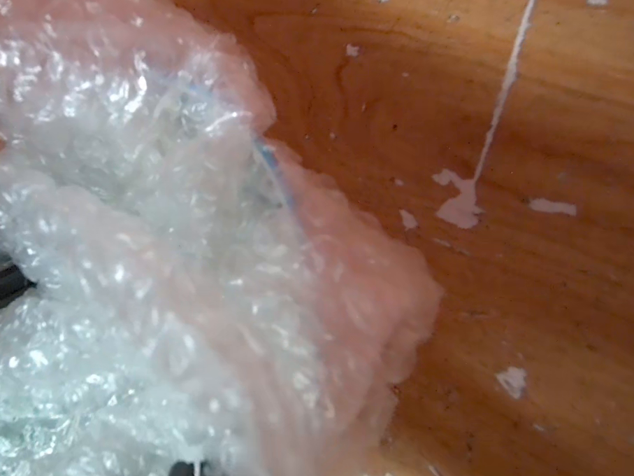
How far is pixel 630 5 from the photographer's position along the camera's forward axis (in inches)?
5.53

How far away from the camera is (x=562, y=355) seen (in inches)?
5.30

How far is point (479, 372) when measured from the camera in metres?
0.139

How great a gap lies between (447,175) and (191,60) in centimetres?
7.8

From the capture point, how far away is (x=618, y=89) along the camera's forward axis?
139 millimetres

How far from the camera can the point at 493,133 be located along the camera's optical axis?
0.475 feet

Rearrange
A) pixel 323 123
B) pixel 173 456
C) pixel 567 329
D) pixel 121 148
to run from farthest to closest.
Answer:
pixel 323 123 → pixel 567 329 → pixel 121 148 → pixel 173 456

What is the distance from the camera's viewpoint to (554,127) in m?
0.141

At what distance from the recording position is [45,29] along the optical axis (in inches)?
4.25

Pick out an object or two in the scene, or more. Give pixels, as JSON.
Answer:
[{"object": "bowl", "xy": [272, 176]}]

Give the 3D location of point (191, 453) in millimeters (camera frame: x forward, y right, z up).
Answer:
(90, -25, -39)

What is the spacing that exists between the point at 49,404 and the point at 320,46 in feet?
0.439

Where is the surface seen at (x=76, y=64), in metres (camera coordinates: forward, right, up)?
(0.107, -0.061, 0.041)

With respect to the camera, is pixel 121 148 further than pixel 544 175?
No

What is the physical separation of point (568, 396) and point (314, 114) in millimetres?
98

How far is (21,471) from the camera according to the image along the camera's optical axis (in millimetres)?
121

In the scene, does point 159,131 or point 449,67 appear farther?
point 449,67
